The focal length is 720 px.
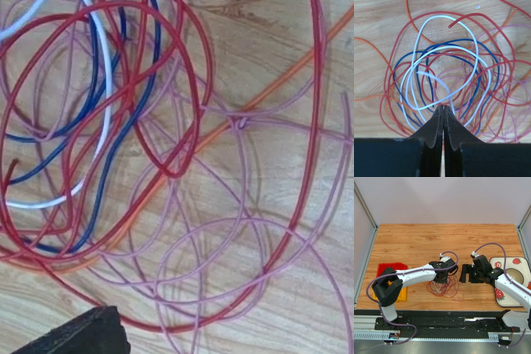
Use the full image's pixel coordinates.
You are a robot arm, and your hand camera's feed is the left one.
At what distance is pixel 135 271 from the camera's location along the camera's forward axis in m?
0.28

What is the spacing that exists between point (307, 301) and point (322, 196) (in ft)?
0.13

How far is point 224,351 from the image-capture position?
0.27 meters

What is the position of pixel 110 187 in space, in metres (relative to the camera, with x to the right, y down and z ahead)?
(-0.023, 0.004, 0.279)

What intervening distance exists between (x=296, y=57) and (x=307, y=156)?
32mm

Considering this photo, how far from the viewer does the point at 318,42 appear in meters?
0.22

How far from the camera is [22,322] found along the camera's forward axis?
1.062ft

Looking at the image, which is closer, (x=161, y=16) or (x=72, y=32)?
(x=161, y=16)

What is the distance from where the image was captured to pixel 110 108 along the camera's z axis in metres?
0.27

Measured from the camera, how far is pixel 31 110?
0.29 m

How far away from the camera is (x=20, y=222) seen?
309 millimetres

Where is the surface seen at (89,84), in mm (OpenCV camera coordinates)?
(-29, -33, 272)

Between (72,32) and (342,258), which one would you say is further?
(72,32)

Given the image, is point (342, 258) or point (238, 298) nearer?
point (342, 258)

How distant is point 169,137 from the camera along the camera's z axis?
10.18 inches

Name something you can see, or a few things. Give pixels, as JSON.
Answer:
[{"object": "cables", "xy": [50, 93]}]

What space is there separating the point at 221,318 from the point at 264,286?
0.082 ft

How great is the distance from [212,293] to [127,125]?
2.69 inches
